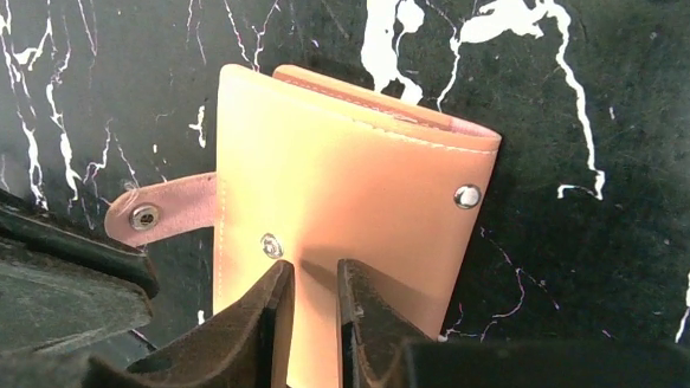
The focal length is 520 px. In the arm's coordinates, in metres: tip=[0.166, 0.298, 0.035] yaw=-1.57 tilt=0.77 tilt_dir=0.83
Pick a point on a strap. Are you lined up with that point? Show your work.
Strap: at (180, 199)
Where the gripper would land if lowered straight down: (325, 263)
Error right in the image ≈ -0.050 m
Error up in the image ≈ 0.014 m
Image right, in the arm's axes = (cos(yaw), sin(yaw)) = (cos(-1.57), sin(-1.57)) = (0.001, -1.000)
Image up, in the arm's axes = (-sin(yaw), cos(yaw)) = (1.000, 0.001)
Move = error right * image right + error up * image up = -0.050 * (0.001, -1.000) + 0.014 * (1.000, 0.001) = (0.014, 0.050) m
Target = tip + move = (0.166, 0.298) + (0.014, 0.050) = (0.180, 0.348) m
Distance to move = sqrt(0.014^2 + 0.050^2) = 0.052 m
Lined up (within 0.02 m)? 0.052 >= 0.02, so no
